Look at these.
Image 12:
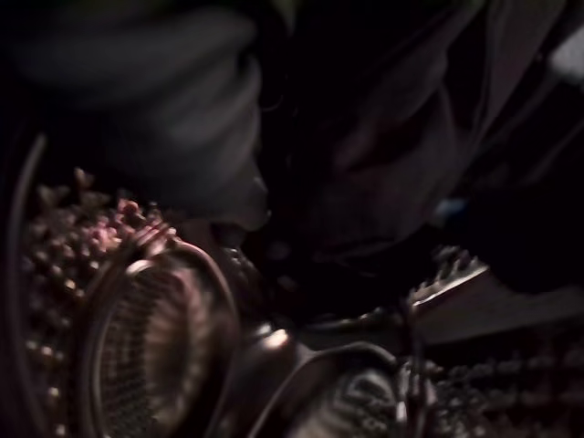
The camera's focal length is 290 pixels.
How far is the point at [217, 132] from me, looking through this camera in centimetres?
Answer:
Roughly 7.3 centimeters.
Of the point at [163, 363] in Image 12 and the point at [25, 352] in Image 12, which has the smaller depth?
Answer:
Going with the point at [25, 352] in Image 12.
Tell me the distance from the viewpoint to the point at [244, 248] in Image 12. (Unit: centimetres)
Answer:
I'd say 17.3 centimeters.
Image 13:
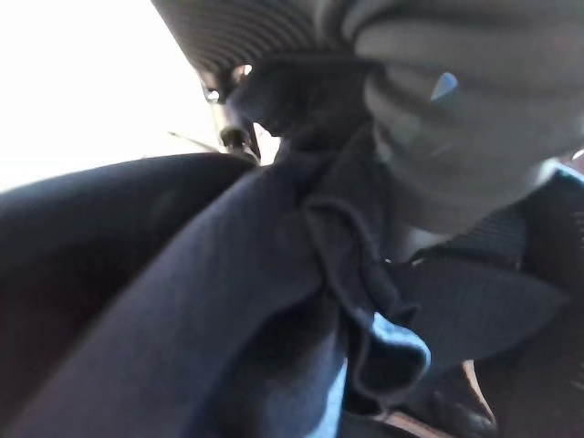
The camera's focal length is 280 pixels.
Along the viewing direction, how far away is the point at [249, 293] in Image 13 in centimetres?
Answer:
It's about 8.0 centimeters away.
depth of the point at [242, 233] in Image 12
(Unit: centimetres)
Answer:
Looks like 11.2 centimeters.
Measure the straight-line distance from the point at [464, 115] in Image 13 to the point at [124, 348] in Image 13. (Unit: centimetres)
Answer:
The distance is about 9.1 centimeters.
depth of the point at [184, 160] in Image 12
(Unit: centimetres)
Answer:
Roughly 7.2 centimeters.
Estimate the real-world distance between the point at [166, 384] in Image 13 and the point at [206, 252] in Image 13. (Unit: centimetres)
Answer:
It comes to 3.1 centimeters.
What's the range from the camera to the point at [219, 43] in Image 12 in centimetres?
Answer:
6.1 centimeters, roughly.
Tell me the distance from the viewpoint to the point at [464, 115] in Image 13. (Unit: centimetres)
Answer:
6.7 centimeters or so.
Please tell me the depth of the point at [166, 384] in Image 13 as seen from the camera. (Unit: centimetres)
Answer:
I'd estimate 6.1 centimeters.
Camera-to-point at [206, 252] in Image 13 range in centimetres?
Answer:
Maybe 7.6 centimeters.
